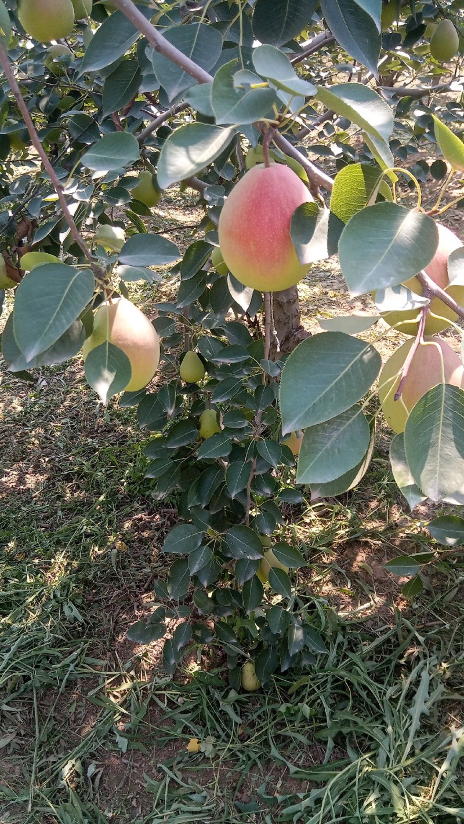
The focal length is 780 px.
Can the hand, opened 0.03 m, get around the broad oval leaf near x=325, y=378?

no

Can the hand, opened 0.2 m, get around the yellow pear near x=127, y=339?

yes

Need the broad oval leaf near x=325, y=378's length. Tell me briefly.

Around 0.087 m long.

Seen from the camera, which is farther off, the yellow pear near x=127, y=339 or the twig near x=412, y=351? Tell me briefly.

The more distant is the yellow pear.

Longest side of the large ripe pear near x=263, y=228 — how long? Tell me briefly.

Around 0.098 m long.

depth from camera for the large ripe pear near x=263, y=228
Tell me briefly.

Close to 0.617 m.

